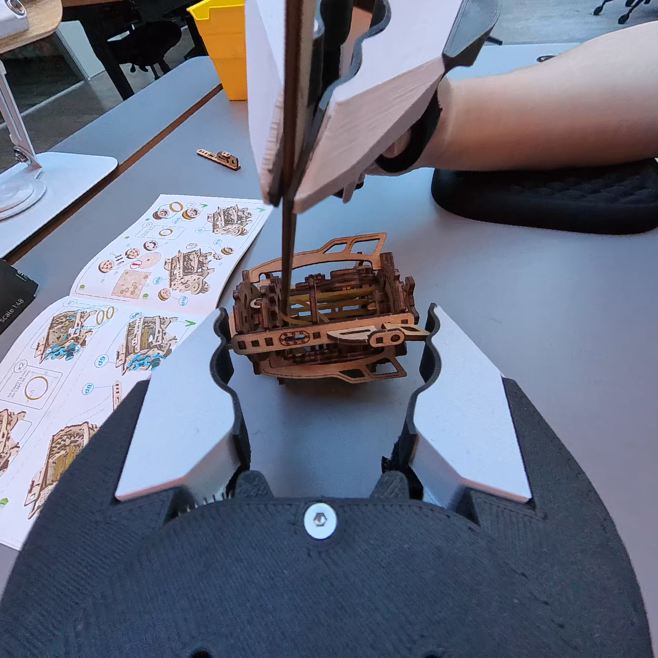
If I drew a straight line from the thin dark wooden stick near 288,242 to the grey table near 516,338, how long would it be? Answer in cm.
About 16.8 centimetres.

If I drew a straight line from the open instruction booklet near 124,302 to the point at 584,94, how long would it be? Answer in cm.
About 38.6 centimetres.

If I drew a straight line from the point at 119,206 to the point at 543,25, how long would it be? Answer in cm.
About 434.7 centimetres.

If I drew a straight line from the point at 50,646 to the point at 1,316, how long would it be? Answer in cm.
About 29.7 centimetres.

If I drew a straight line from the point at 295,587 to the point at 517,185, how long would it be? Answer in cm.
About 30.2 centimetres.

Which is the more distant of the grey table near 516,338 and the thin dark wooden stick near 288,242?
The grey table.

